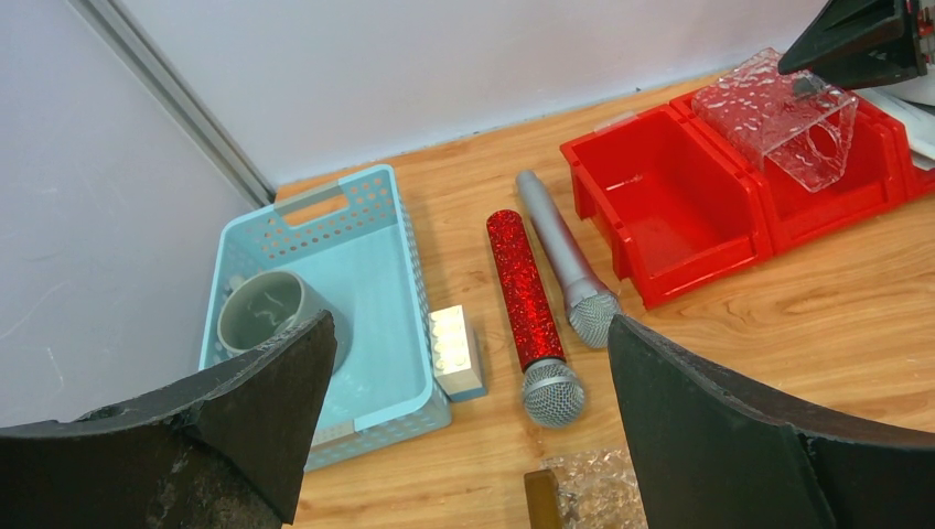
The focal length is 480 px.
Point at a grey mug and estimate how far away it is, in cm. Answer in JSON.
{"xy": [265, 314], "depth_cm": 47.8}
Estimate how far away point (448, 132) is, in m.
0.670
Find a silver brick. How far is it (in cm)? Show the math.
Location: (458, 351)
Edges: (447, 308), (464, 400)
Size in the image = √((464 − 447)² + (400 − 308)²) = 94 px
Actual size ≈ 8.3 cm
Depth = focal length × actual size / size in the image = 480 × 8.3 / 94 = 42.4 cm
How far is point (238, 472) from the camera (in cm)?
8.8
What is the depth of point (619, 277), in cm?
45.6
